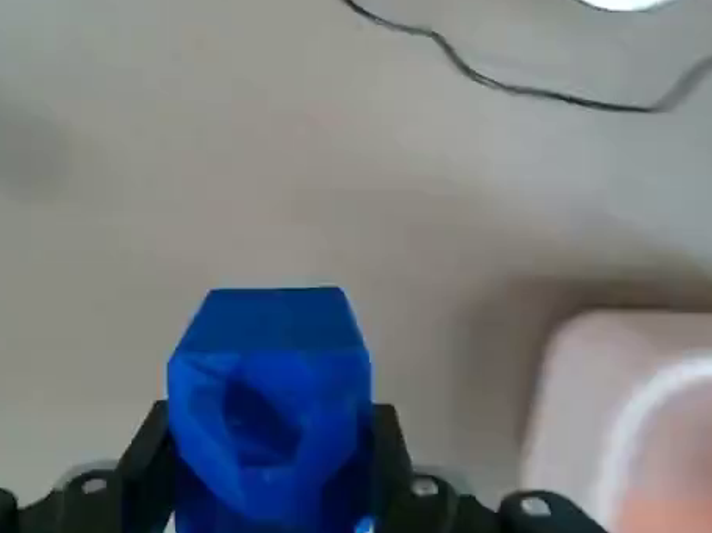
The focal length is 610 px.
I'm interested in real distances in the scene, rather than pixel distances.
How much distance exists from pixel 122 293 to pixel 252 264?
0.105 meters

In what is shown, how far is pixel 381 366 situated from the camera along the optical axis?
1.747 ft

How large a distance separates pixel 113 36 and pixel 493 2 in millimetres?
280

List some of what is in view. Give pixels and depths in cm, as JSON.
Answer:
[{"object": "blue toy", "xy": [268, 397], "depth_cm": 13.4}]

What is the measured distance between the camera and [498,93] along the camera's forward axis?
1.561ft

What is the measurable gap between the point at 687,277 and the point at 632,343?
0.527ft

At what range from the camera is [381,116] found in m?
0.464

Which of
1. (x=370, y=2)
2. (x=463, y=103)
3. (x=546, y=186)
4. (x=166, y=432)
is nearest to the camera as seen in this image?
(x=166, y=432)

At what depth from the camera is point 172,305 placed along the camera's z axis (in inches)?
18.86

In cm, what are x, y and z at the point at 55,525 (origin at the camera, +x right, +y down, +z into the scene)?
(-4.8, 4.1, 9.5)

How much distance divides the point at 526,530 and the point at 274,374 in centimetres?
6.0

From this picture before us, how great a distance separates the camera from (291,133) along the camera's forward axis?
455mm

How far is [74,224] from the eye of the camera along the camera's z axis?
44.3cm

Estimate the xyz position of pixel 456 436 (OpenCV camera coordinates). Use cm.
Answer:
(9.0, 15.5, 57.0)

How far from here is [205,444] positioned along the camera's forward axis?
0.421 ft

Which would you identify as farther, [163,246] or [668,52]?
[668,52]

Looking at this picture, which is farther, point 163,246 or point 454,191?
point 454,191

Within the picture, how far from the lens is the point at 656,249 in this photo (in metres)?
0.547
